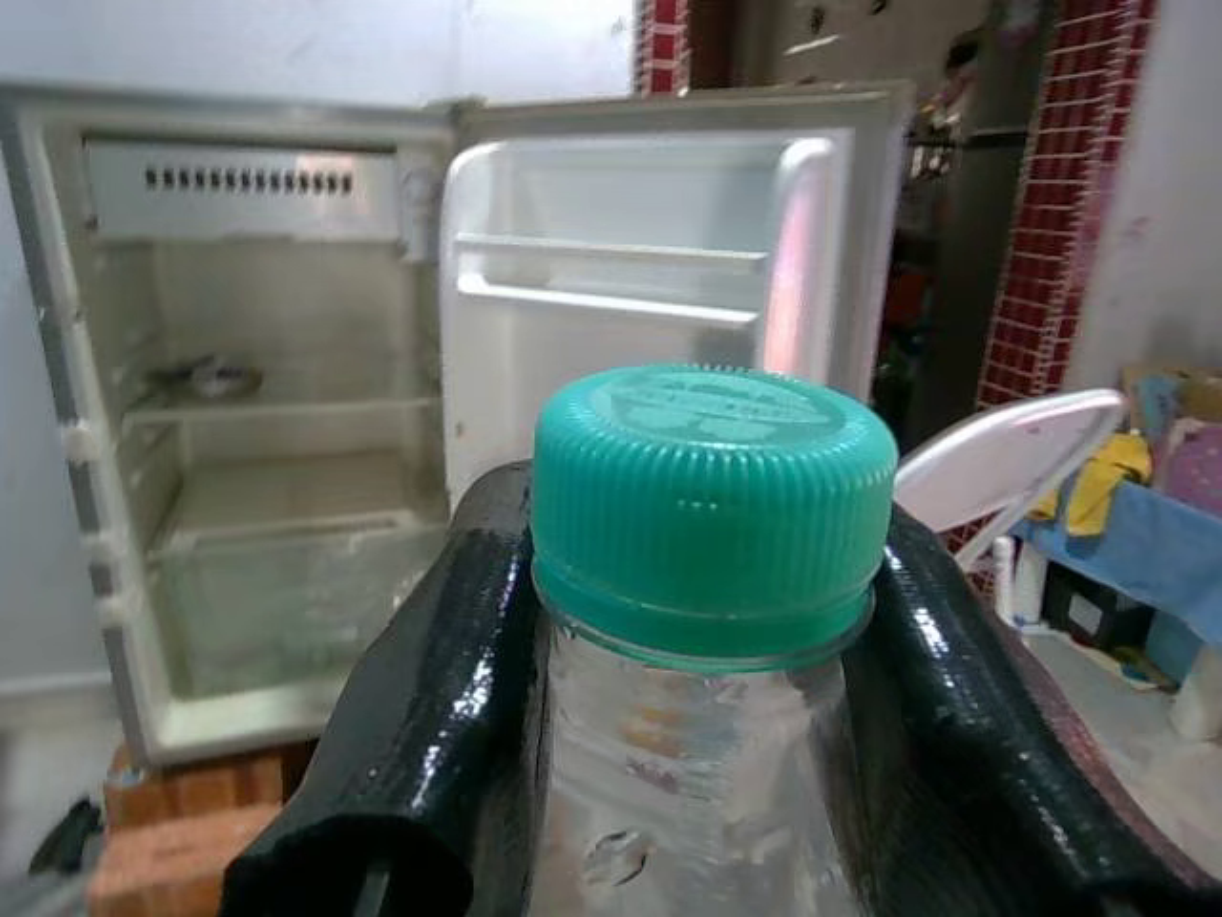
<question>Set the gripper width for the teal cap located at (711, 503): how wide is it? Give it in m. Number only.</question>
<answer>0.031</answer>
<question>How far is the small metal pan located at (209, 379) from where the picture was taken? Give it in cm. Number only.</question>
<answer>96.0</answer>
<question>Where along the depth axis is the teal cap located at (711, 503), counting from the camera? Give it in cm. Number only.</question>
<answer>5.9</answer>
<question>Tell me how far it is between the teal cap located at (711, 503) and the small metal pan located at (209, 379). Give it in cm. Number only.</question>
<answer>103.8</answer>
